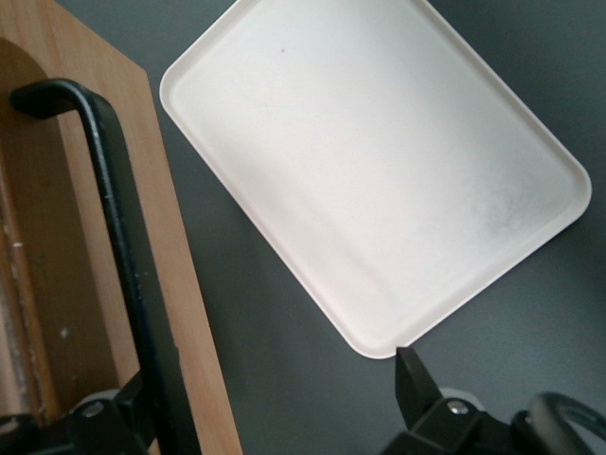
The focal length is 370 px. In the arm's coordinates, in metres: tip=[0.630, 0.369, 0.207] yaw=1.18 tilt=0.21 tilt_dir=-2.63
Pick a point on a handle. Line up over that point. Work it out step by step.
Handle: at (114, 219)
Spot straight below the gripper: (336, 280)
Gap right in the image ≈ -0.039 m
Gap up in the image ≈ 0.056 m
Image right, in the arm's axes = (cos(yaw), sin(yaw)) = (cos(1.18), sin(1.18)) = (0.381, 0.925)
Image up, in the arm's axes = (-sin(yaw), cos(yaw)) = (-0.925, 0.381)
Move = gap right · image right + gap up · image up = -0.039 · (0.381, 0.925) + 0.056 · (-0.925, 0.381) = (-0.067, -0.015) m
Goal = tip + move = (0.630, 0.369) + (-0.067, -0.015) = (0.563, 0.354) m
Length of the move = √((-0.067)² + (-0.015)²) = 0.069 m
Lined up before moving (within 0.02 m)? 0.069 ≥ 0.02, so no
